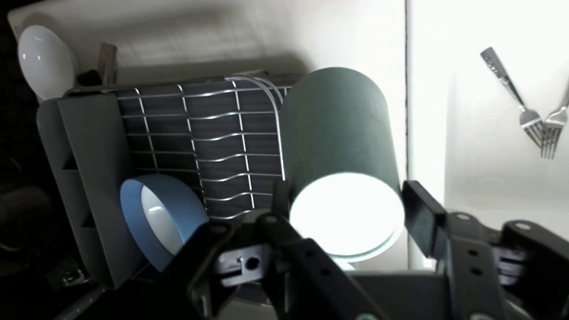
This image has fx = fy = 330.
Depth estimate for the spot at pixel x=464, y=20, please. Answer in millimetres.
513 millimetres

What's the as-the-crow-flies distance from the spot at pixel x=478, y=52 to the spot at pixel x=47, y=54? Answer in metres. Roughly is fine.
0.75 metres

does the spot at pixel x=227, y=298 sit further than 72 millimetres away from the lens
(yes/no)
yes

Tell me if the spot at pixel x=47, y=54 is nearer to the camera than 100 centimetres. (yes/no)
yes

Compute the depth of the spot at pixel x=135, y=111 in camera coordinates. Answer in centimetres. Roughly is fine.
53 centimetres

